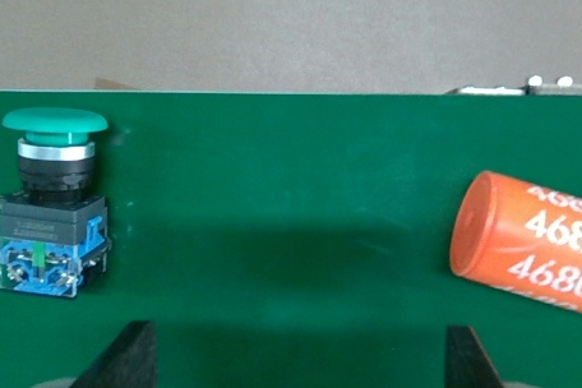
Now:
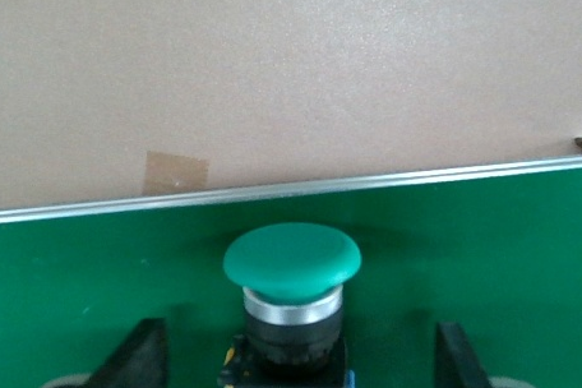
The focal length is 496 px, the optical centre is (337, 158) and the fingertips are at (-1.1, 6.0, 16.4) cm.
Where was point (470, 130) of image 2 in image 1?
[336, 83]
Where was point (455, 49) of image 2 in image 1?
[337, 24]
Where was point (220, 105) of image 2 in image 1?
[155, 47]
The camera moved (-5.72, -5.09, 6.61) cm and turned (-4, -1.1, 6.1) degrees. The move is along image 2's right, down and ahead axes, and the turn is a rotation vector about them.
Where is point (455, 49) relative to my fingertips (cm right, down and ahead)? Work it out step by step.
Match in image 1: (337, 24)
Lens distortion: small
With the camera's turn undone = (337, 24) rotated by (4, 1.1, -6.1) degrees = (330, -14)
Disparity in x = 330 − 455 = -125 px
Pixels from centre = 330 − 337 = -7 px
Depth = (focal length × move right − pixels from centre × move ahead) ÷ disparity = (496 × (-5.72) − (-7) × 6.61) ÷ (-125) = (-2837.12 − (-46.27)) ÷ (-125) = -2790.85 ÷ (-125) = 22.3 cm
Right of the camera = (x − centre x) × depth ÷ focal length = (455 − 337) × 22.3 ÷ 496 = 5.3 cm
Down from the camera = (y − centre y) × depth ÷ focal length = (49 − 158) × 22.3 ÷ 496 = -4.9 cm
Offset = (right, down, depth) − fingertips = (5.3, -4.9, 22.3) − (-1.1, 6.0, 16.4) = (6.4, -10.9, 5.9) cm
Between the fingers? no
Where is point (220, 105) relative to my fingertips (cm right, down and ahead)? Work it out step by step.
Match in image 1: (155, 47)
Lens distortion: small
With the camera's turn undone = (155, 47) rotated by (4, 1.1, -6.1) degrees = (150, 31)
Disparity in y = 31 − 105 = -74 px
Pixels from centre = 31 − 158 = -127 px
Depth = (focal length × move down − pixels from centre × move ahead) ÷ disparity = (496 × (-5.09) − (-127) × 6.61) ÷ (-74) = (-2524.64 − (-839.47)) ÷ (-74) = -1685.17 ÷ (-74) = 22.8 cm
Right of the camera = (x − centre x) × depth ÷ focal length = (220 − 337) × 22.8 ÷ 496 = -5.4 cm
Down from the camera = (y − centre y) × depth ÷ focal length = (105 − 158) × 22.8 ÷ 496 = -2.4 cm
Offset = (right, down, depth) − fingertips = (-5.4, -2.4, 22.8) − (-1.1, 6.0, 16.4) = (-4.3, -8.4, 6.4) cm
Between the fingers? no
